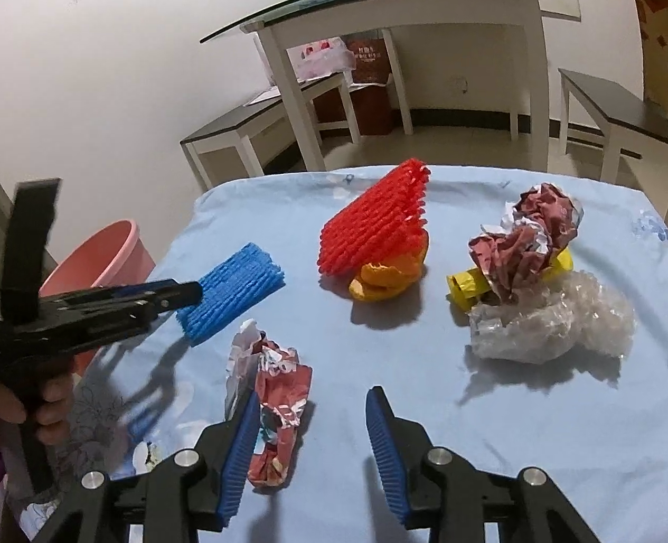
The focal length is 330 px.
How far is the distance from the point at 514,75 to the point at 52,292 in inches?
77.97

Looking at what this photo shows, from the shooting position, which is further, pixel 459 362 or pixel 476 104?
pixel 476 104

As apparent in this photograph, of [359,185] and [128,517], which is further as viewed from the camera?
[359,185]

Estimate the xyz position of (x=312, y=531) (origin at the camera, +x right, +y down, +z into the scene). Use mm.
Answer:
(-8, 116, 112)

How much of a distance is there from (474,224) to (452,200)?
36mm

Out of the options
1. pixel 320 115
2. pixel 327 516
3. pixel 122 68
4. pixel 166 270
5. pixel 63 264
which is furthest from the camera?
pixel 320 115

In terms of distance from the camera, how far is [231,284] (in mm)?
244

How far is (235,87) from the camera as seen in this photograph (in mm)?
1285

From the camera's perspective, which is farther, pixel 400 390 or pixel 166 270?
pixel 166 270

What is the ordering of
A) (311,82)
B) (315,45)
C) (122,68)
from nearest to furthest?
1. (122,68)
2. (311,82)
3. (315,45)

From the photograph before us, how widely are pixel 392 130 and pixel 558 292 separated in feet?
6.044

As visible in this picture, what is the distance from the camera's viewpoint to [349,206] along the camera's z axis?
22.8 centimetres

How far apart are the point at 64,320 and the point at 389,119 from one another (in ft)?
6.200

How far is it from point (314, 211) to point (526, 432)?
0.849 ft

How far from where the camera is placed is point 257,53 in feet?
4.429

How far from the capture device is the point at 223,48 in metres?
1.162

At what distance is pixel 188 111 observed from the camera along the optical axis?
109.3 centimetres

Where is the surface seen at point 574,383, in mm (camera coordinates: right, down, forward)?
(129, 54, 130)

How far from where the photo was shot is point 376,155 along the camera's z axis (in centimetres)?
154.9

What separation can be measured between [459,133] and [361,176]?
1.570 m

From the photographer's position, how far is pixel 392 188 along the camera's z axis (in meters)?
0.193

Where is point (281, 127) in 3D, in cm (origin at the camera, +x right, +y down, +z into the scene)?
(-27.1, -78.6, 161.9)

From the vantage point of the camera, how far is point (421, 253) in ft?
0.649
